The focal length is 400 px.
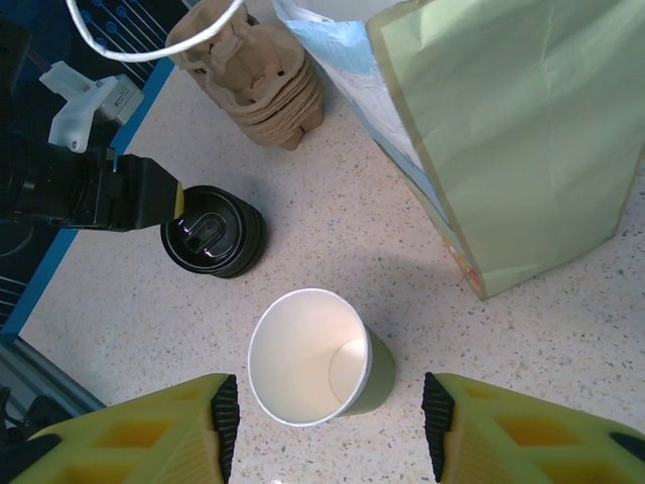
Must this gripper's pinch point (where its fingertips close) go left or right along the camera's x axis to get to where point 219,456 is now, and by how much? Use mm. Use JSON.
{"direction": "left", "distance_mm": 23}

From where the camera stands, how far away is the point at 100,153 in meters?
0.292

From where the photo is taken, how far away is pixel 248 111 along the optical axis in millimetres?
411

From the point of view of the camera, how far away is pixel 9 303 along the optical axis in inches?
25.66

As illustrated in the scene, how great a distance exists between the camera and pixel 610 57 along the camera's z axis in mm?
143

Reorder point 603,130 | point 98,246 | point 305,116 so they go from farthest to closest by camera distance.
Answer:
point 98,246 → point 305,116 → point 603,130

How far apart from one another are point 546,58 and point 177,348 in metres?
0.436

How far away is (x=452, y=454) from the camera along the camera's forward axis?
0.245 feet

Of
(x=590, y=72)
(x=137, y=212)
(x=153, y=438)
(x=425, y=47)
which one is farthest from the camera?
(x=137, y=212)

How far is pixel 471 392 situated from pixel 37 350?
2.193 ft

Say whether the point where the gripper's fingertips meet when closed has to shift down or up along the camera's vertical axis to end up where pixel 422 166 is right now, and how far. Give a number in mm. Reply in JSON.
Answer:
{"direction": "up", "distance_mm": 68}

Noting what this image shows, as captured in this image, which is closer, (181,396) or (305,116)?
(181,396)

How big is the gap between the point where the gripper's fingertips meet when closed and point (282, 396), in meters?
0.197

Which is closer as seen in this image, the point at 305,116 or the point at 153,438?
the point at 153,438

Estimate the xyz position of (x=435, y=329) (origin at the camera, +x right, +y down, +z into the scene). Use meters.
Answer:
(0.094, 0.070, 0.331)

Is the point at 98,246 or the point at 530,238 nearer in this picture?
the point at 530,238

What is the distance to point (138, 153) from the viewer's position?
0.657m

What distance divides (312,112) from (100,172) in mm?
249

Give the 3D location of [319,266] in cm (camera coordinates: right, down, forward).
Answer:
(-0.4, 2.1, 40.8)

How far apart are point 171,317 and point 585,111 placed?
448 mm

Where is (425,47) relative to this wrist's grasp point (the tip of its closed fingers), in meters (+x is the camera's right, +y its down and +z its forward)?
(0.030, -0.095, 0.026)

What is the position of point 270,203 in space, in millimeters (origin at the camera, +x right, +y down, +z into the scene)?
(-64, -51, 475)

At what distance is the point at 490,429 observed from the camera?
0.212 feet

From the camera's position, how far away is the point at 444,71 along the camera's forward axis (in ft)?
0.421

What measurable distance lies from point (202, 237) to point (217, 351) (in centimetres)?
12.3

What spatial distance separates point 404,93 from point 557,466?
0.368 ft

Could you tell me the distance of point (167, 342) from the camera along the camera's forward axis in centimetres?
45.9
